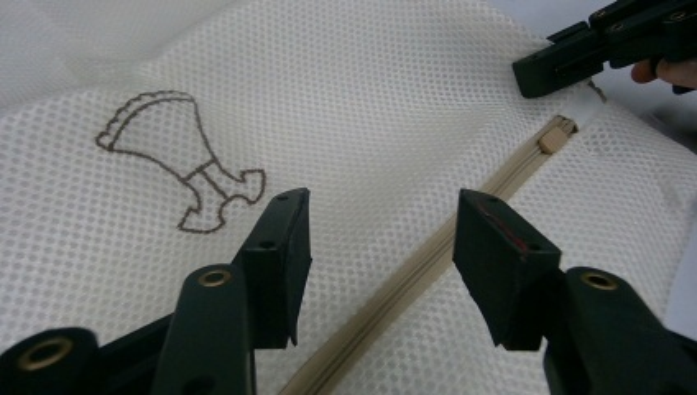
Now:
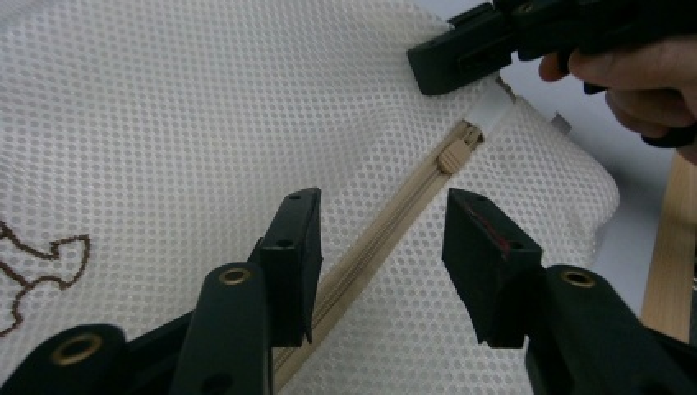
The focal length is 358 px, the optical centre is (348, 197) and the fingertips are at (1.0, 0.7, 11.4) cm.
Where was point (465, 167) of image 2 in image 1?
[564, 148]
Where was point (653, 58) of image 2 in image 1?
out of view
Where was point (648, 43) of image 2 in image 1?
out of view
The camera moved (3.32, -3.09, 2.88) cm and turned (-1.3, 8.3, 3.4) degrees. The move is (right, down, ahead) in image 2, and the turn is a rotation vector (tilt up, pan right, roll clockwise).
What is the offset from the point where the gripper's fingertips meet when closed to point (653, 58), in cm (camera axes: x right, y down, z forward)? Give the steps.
In image 1: out of view, so can't triangulate
Depth: about 13.5 cm
Right of the camera = (x - centre x) * depth / focal length = (653 - 348) * 13.5 / 358 = 11.5 cm
Down from the camera = (y - centre y) * depth / focal length = (58 - 197) * 13.5 / 358 = -5.2 cm
Offset = (right, down, depth) - fingertips = (11.5, -5.2, 13.5) - (1.0, 0.7, 11.4) = (10.5, -5.9, 2.1) cm
Between the fingers? no
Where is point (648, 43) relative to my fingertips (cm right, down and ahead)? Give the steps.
In image 1: out of view, so can't triangulate
Depth: about 13.6 cm
Right of the camera = (x - centre x) * depth / focal length = (648 - 348) * 13.6 / 358 = 11.4 cm
Down from the camera = (y - centre y) * depth / focal length = (43 - 197) * 13.6 / 358 = -5.9 cm
Offset = (right, down, depth) - fingertips = (11.4, -5.9, 13.6) - (1.0, 0.7, 11.4) = (10.4, -6.6, 2.2) cm
Between the fingers? no
